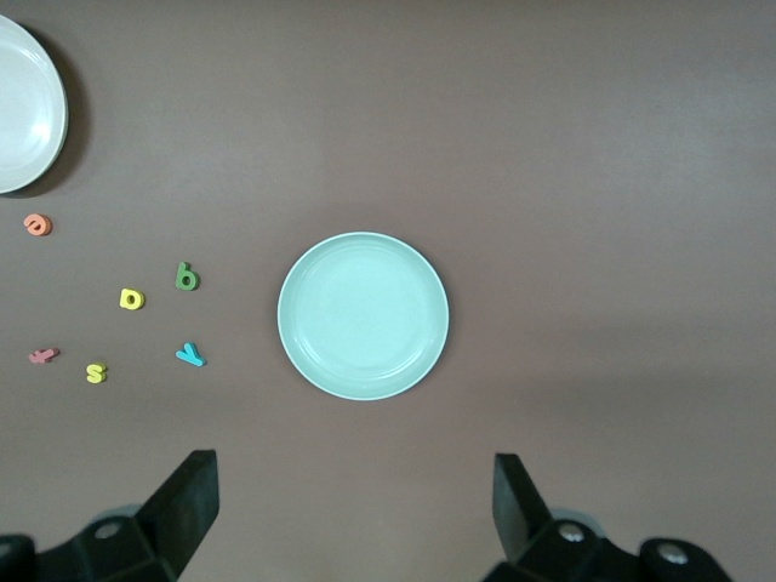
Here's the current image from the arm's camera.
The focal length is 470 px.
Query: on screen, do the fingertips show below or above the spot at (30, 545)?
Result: Above.
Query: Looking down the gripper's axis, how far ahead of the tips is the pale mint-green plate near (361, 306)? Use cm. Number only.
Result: 40
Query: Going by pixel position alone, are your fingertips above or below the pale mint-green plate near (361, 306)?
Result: Below.
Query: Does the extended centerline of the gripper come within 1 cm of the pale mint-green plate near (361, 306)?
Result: No.
